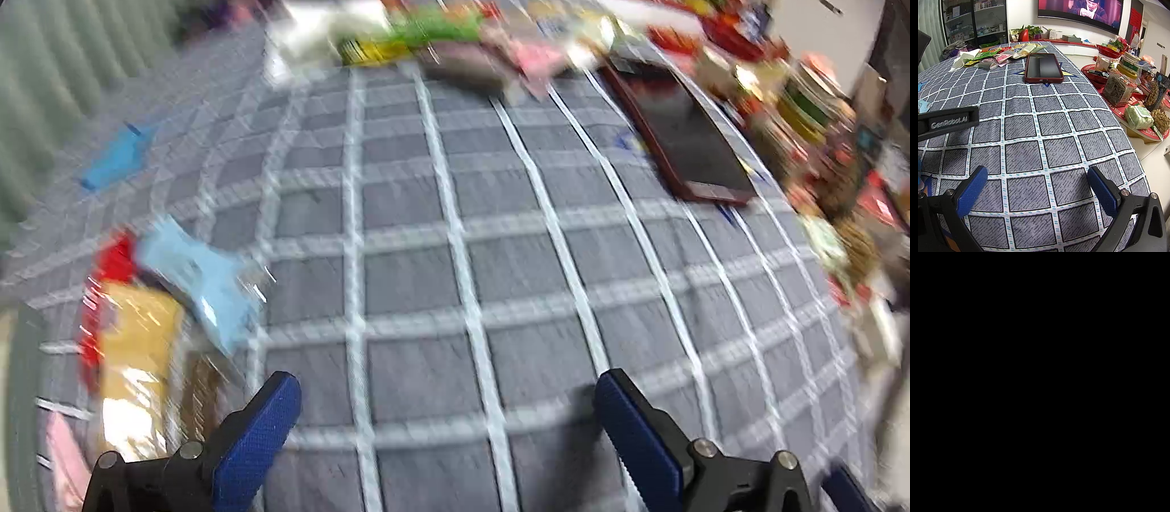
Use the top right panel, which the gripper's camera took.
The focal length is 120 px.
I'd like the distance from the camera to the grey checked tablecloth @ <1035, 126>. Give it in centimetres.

14.2 centimeters.

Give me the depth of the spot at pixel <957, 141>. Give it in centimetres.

12.0 centimeters.

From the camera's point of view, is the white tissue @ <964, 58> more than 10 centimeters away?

Yes.

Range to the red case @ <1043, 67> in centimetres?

23.0 centimeters.

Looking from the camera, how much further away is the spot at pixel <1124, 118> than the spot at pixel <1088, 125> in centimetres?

28.9 centimeters.

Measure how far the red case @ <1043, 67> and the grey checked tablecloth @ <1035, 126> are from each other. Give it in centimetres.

15.1 centimeters.

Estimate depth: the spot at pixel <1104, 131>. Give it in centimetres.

14.1 centimeters.

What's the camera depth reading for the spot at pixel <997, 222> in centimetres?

7.3 centimeters.

